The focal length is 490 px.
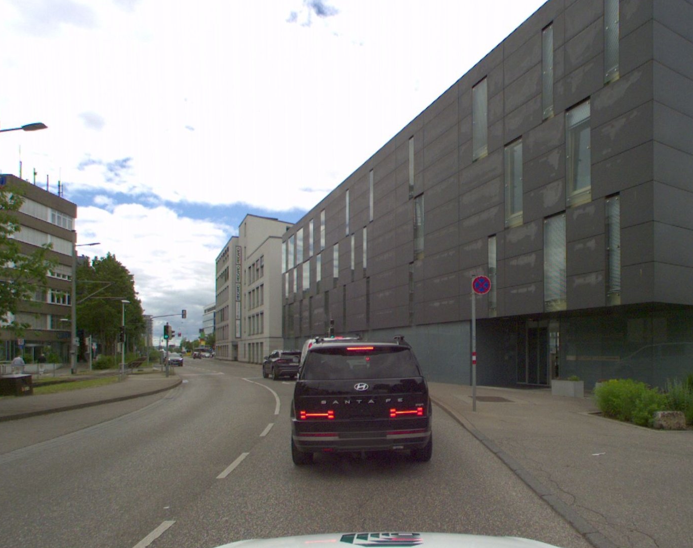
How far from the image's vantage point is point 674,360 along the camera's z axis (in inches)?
591

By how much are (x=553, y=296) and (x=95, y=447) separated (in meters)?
13.9

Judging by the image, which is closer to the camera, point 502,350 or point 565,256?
point 565,256

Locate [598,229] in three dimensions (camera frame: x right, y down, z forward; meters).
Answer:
(7.55, -1.28, 14.49)

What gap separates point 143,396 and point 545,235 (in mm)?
15640

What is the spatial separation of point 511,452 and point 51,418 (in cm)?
1122

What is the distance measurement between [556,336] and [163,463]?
18.8 m

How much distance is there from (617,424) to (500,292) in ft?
32.1

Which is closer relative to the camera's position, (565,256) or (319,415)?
(319,415)

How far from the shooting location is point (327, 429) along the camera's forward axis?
5690 mm

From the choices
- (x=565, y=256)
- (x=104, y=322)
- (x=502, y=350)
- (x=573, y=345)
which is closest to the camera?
(x=565, y=256)

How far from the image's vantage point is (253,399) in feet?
51.6

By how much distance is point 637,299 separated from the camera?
42.5ft

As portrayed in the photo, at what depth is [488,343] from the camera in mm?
20580

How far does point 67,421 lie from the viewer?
1159 cm

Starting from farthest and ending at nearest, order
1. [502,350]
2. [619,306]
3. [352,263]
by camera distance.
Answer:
[352,263] > [502,350] > [619,306]

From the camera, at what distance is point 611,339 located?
55.9 feet

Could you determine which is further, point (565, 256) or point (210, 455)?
point (565, 256)

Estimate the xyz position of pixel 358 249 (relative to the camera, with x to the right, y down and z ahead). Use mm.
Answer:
(872, -1430, 32041)

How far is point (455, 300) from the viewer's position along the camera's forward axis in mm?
21208

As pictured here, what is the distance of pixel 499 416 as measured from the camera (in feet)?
32.2

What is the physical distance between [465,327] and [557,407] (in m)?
9.22

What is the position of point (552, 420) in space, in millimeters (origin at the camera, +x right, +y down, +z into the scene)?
(4164, 2895, 9274)
